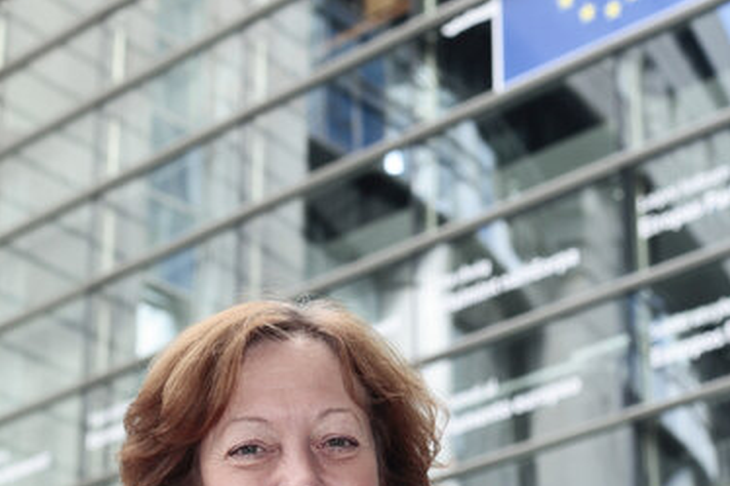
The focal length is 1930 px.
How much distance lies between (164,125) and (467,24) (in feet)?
13.8

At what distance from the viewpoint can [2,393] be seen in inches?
783

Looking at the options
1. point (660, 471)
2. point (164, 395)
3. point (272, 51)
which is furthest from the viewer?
point (272, 51)

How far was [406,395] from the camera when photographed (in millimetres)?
2267

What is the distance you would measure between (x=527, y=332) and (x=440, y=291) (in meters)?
1.28

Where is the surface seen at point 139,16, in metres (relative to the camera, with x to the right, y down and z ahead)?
(-2.29, -2.30, 20.09)

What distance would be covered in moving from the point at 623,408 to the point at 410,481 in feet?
38.1

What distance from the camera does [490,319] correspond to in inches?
598

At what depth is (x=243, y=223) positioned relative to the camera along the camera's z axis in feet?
59.2

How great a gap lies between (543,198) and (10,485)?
6.83 meters

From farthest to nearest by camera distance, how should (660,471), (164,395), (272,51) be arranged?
1. (272,51)
2. (660,471)
3. (164,395)

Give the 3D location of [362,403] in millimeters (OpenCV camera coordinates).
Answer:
(-3, 182, 2196)

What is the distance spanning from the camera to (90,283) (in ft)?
63.1

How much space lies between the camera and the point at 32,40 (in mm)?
21212

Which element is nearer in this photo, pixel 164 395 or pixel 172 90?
pixel 164 395

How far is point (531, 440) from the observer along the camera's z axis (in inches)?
563

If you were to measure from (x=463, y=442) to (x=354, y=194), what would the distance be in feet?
9.62

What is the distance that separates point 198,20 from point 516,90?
485 centimetres

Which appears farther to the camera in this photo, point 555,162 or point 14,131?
point 14,131

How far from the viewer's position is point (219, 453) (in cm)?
215

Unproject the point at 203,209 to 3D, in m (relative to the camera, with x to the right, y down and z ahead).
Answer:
(-1.52, -0.31, 18.56)

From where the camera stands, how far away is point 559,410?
1427 cm

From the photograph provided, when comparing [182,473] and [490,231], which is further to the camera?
[490,231]
